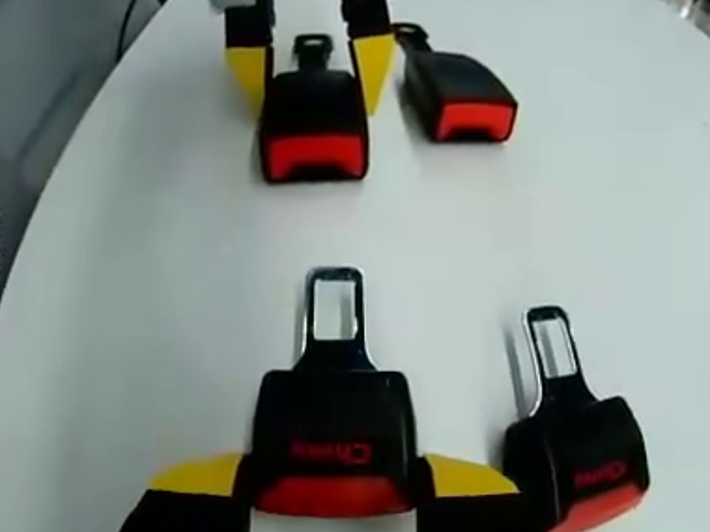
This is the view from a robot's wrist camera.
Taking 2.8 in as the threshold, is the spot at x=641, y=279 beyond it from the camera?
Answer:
Yes.
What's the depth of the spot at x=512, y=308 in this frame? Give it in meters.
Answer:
Around 0.163 m.
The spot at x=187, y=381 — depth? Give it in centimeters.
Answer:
Estimated at 13.9 cm.
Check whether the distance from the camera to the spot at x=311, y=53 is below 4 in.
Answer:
No.
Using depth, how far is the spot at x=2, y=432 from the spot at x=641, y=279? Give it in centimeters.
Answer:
It comes to 32.8 cm.
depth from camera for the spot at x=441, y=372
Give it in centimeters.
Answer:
Maybe 14.7 cm.
